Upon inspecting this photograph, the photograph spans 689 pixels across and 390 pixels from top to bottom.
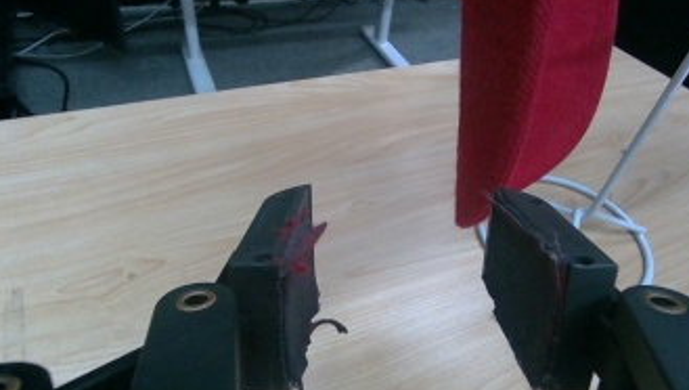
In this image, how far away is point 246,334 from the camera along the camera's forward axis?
76mm

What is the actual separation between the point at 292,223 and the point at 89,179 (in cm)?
31.8

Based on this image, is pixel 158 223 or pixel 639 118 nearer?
pixel 158 223

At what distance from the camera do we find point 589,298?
0.073 meters

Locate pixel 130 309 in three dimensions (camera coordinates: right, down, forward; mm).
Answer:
(-127, 68, 271)

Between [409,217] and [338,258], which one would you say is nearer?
[338,258]

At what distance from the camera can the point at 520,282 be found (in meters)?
0.087

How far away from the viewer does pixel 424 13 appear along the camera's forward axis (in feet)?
7.346

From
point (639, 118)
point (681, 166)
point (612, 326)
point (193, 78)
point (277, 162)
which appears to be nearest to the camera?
point (612, 326)

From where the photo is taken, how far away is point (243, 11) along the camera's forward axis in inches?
80.64

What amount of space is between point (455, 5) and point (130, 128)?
230.7 cm

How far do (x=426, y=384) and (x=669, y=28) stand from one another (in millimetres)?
988

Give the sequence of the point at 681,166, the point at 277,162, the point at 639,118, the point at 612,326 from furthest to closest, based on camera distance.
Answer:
the point at 639,118 → the point at 681,166 → the point at 277,162 → the point at 612,326

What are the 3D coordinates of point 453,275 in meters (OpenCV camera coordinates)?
(0.075, 0.056, 0.310)

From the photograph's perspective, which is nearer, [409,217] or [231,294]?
[231,294]

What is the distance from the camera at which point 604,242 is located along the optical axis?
13.58 inches

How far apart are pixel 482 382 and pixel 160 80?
1582mm

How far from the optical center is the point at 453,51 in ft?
6.433

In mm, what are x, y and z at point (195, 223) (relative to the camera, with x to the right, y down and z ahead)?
(-105, 20, 325)

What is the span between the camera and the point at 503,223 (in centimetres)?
9.4

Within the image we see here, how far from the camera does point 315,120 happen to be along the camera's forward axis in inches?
17.07

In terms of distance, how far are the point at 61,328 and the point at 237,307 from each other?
0.244 m

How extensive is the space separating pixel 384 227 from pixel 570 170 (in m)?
0.197
